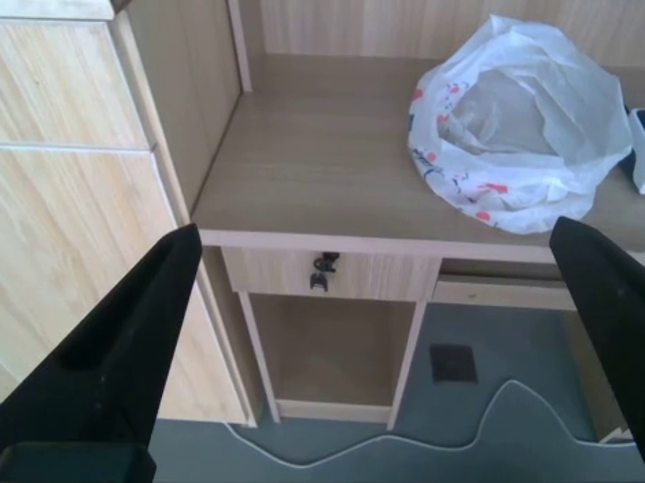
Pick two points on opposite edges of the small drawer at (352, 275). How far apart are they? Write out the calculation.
True span ≈ 28.5 cm
Opposite edges: (228, 270), (436, 279)
Span in pixels = √((436 - 228)² + (279 - 270)²) = 208 px
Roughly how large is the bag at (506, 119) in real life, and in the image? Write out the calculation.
True span ≈ 26.5 cm
Opposite edges: (441, 65), (593, 191)
Span in pixels = √((593 - 441)² + (191 - 65)²) = 197 px
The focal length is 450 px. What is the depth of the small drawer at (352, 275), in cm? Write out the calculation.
Distance from the camera = focal length × true span / span in pixels = 450 × 28.5 / 208 = 61.7 cm
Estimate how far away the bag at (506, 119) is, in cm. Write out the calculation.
Distance from the camera = focal length × true span / span in pixels = 450 × 26.5 / 197 = 60.5 cm
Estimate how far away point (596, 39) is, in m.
0.776
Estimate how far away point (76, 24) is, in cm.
37.6
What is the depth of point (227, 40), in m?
0.656
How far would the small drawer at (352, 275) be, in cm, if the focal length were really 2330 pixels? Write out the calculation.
Distance from the camera = focal length × true span / span in pixels = 2330 × 28.5 / 208 = 319.3 cm
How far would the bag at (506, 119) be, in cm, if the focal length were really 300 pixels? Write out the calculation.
Distance from the camera = focal length × true span / span in pixels = 300 × 26.5 / 197 = 40.4 cm
